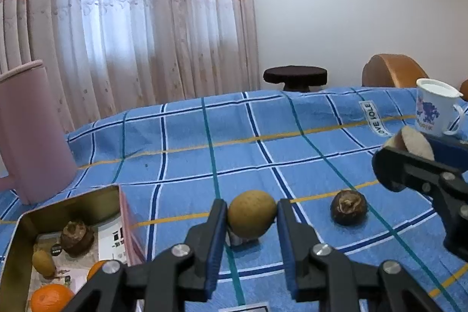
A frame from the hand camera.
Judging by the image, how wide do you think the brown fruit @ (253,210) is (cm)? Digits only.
2.2
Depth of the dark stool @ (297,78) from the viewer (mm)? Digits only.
1958
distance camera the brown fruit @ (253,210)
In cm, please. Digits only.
10.9
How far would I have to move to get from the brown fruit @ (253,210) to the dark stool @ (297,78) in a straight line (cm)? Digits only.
199.5
